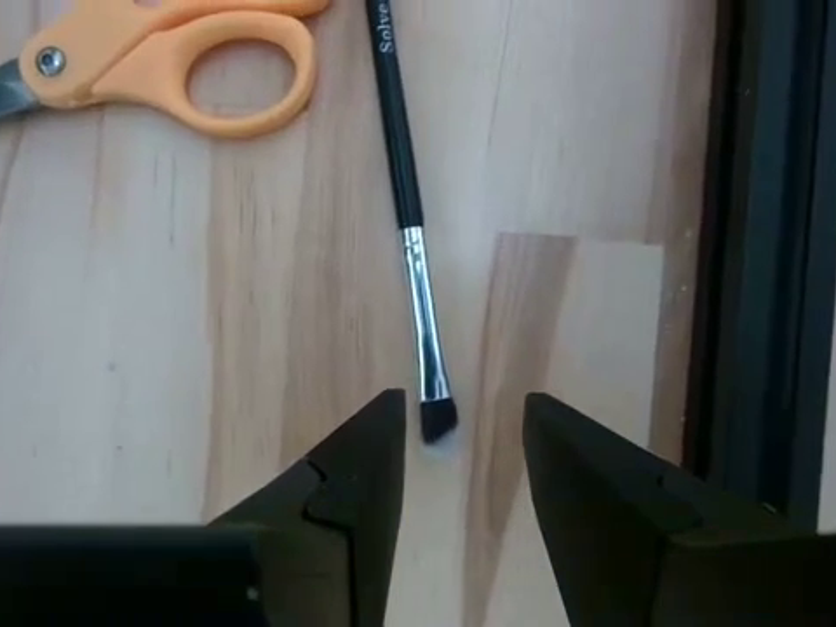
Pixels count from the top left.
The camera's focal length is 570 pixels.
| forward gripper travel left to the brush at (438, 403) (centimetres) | 2.3 |
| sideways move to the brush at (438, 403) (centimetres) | 0.5 left |
